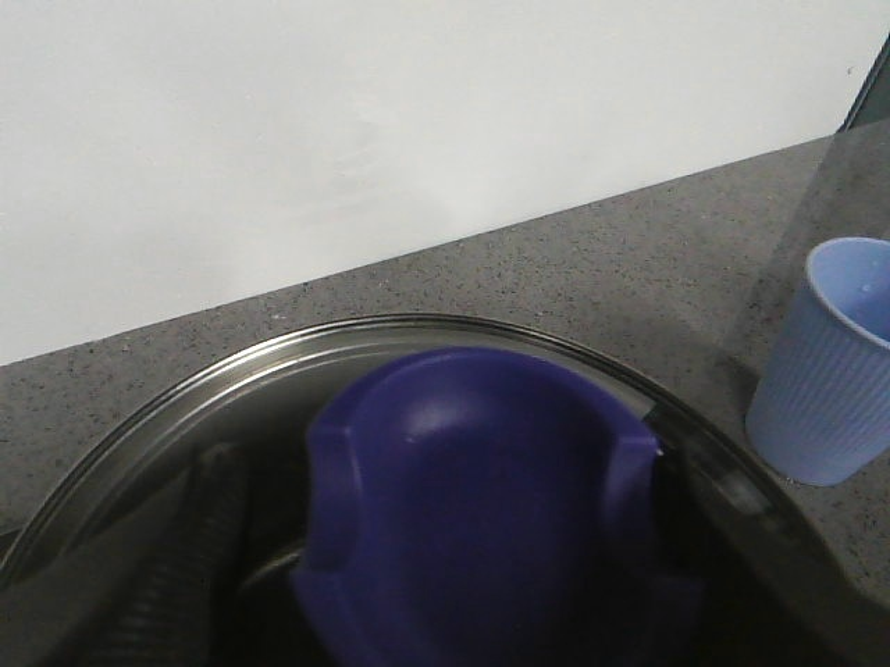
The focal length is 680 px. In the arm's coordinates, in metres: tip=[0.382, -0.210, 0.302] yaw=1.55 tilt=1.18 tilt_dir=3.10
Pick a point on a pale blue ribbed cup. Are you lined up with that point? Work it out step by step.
Pale blue ribbed cup: at (816, 423)
Going straight down, the gripper lands at: (443, 500)
Offset right in the image ≈ 0.181 m
Offset up in the image ≈ 0.132 m
Image right, in the arm's axes = (cos(yaw), sin(yaw)) = (cos(1.55), sin(1.55)) = (0.021, 1.000)
Image up, in the arm's axes = (-sin(yaw), cos(yaw)) = (-1.000, 0.021)
Move = offset right × image right + offset up × image up = 0.181 × (0.021, 1.000) + 0.132 × (-1.000, 0.021) = (-0.128, 0.184) m
Target = tip + move = (0.382, -0.210) + (-0.128, 0.184) = (0.254, -0.026) m
Length of the move = √((-0.128)² + 0.184²) = 0.224 m
Lined up (within 0.02 m)? 0.224 ≥ 0.02, so no
